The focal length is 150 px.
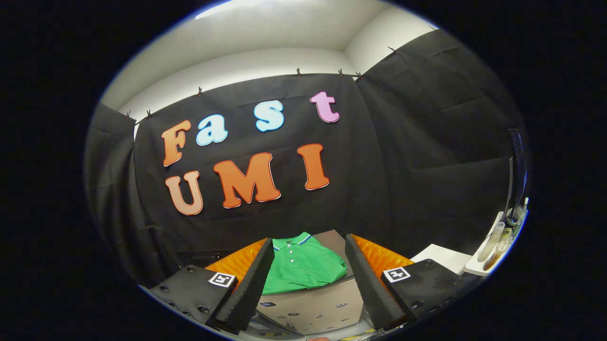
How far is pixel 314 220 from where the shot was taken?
1.040m

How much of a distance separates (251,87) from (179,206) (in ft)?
4.048

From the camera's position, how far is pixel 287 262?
0.411m

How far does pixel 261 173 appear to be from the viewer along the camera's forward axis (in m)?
0.981

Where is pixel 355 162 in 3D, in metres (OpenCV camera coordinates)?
(0.364, -0.086, 1.132)

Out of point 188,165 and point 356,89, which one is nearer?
point 188,165

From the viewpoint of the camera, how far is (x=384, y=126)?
1.080 m

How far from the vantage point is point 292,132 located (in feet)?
3.416

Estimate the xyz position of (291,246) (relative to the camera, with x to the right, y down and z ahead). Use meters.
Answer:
(-0.060, 0.313, 0.495)

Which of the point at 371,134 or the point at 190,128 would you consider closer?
the point at 190,128

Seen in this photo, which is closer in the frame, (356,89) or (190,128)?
(190,128)

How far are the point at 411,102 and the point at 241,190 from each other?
138.7cm

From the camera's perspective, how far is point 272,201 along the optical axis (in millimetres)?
991

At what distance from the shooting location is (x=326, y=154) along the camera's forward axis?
3.583 ft

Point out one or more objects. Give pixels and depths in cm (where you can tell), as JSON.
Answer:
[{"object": "folded green polo shirt", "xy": [301, 265], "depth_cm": 38.3}, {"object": "washing machine", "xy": [313, 308]}]

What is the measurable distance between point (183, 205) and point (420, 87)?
1.982 meters

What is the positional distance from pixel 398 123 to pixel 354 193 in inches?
28.28

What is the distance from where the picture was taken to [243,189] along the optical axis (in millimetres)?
950
